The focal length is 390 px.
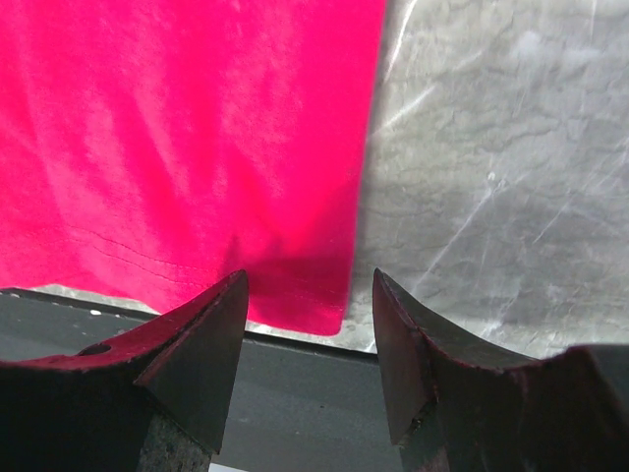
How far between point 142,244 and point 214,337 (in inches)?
2.92

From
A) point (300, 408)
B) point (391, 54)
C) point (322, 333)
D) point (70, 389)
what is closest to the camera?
point (70, 389)

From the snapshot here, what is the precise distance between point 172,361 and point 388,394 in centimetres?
6.4

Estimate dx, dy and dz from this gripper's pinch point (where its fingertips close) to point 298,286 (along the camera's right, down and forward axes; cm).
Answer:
(-0.5, 0.4, 1.3)

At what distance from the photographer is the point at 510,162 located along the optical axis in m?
0.12

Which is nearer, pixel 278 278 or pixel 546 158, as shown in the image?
pixel 546 158

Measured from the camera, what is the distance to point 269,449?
9.15 inches

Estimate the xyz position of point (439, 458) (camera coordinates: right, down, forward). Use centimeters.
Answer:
(2.2, 4.2, 7.1)

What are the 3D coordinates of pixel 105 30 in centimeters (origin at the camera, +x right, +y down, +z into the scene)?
(-7.1, -6.7, 12.6)

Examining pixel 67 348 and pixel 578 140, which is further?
pixel 67 348

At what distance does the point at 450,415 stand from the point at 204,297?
79 millimetres

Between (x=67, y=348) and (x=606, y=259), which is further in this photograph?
(x=67, y=348)

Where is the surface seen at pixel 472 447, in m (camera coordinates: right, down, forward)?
(0.022, 0.032, 0.057)

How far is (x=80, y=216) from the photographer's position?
16.0cm

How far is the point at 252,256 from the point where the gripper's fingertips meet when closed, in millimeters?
26

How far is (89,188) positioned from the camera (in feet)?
0.49

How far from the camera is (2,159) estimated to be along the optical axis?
6.20 inches

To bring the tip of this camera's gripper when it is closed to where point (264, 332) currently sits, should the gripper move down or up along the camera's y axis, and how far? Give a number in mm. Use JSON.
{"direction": "down", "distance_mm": 30}

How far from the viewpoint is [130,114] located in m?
0.14

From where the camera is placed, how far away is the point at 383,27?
11.4cm

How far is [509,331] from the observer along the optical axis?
15.7 centimetres

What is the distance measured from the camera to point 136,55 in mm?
127

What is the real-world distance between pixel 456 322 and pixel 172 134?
0.436 ft

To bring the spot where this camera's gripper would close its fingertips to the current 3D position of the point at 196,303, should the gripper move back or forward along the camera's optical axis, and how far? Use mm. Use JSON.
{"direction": "back", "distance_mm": 39}

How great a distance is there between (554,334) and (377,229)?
83 millimetres

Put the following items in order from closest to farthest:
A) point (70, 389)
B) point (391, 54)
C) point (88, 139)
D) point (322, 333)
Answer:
point (70, 389)
point (391, 54)
point (88, 139)
point (322, 333)

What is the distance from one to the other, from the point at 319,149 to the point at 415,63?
1.59 inches
